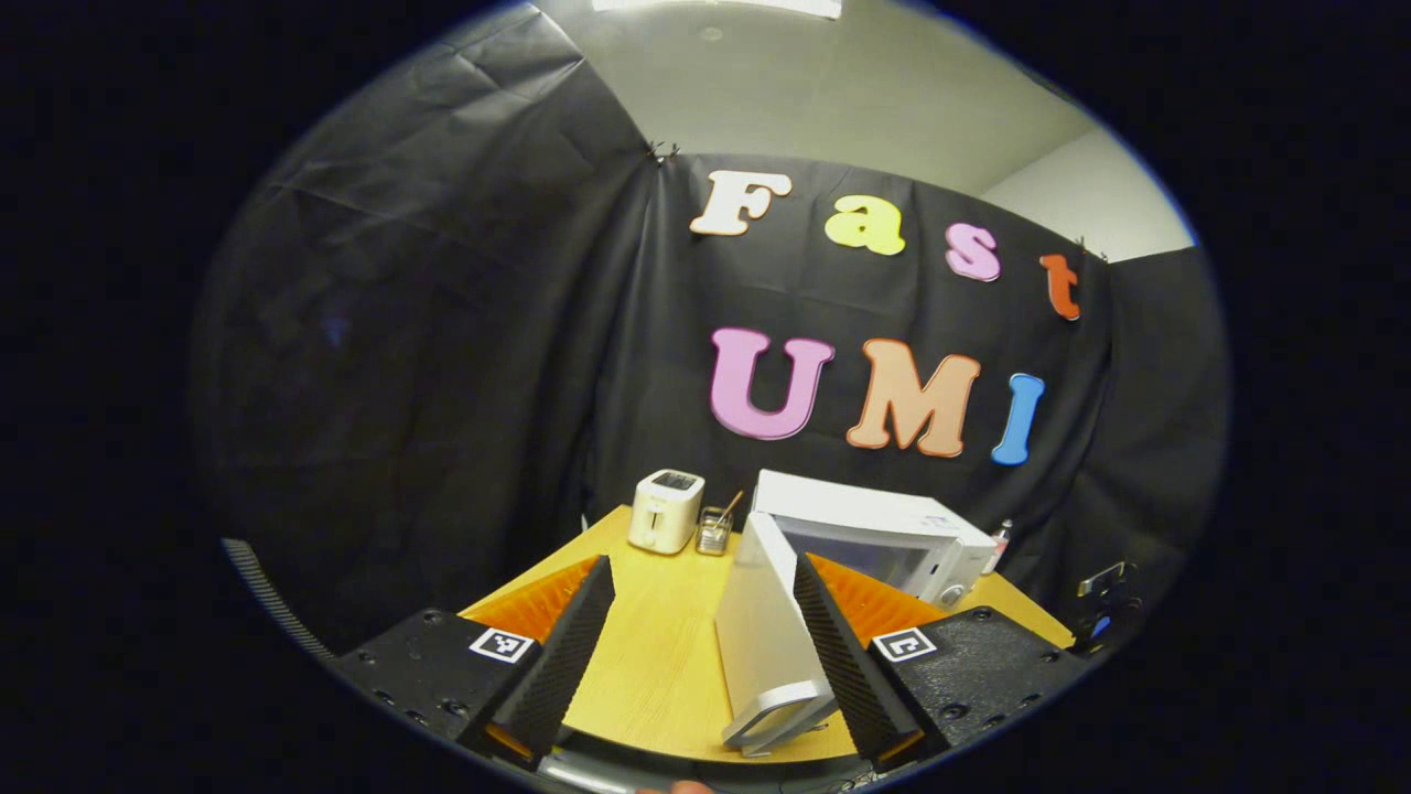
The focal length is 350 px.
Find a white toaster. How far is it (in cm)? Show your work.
Pixel: (668, 489)
Edge pixels: (632, 505), (696, 517)
Size in the image = √((696 - 632)² + (517 - 505)²) = 65 px
Real size ≈ 13.4 cm
Distance from the camera = focal length × real size / size in the image = 350 × 13.4 / 65 = 72.2 cm
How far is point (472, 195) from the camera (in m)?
0.400
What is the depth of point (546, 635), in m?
0.076
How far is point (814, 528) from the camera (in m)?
0.436
